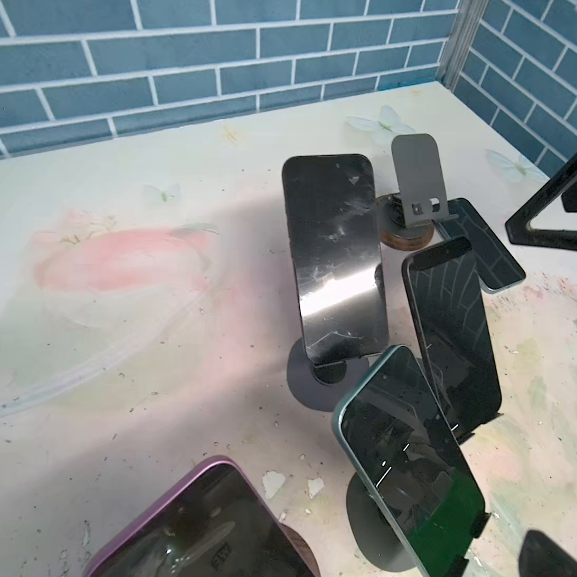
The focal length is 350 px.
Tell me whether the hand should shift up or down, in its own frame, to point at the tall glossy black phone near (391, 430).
down

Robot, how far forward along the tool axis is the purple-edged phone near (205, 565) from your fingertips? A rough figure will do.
approximately 0.04m

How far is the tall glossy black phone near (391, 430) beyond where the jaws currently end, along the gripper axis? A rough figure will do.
approximately 0.10m

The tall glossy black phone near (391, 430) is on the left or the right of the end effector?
right

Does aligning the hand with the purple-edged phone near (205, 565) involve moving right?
no

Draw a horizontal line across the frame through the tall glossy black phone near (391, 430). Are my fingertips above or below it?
below

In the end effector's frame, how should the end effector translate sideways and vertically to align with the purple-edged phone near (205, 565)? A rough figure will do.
left 0.06m / down 0.07m

